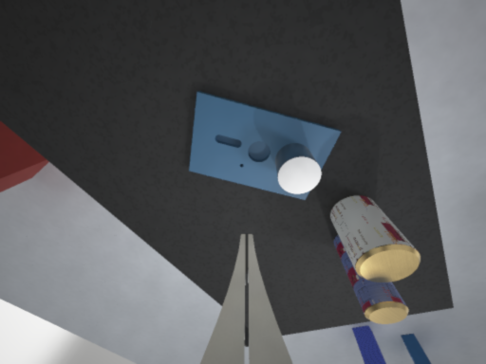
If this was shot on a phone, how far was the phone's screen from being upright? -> ~59°
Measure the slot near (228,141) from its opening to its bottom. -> ~0.9 cm
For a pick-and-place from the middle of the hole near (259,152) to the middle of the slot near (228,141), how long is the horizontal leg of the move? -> ~4.8 cm
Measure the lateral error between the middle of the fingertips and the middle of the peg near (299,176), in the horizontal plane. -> ~5.9 cm
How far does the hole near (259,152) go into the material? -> ~1.0 cm
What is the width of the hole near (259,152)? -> ~3.3 cm
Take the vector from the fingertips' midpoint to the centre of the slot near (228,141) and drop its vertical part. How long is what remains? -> ~4.4 cm
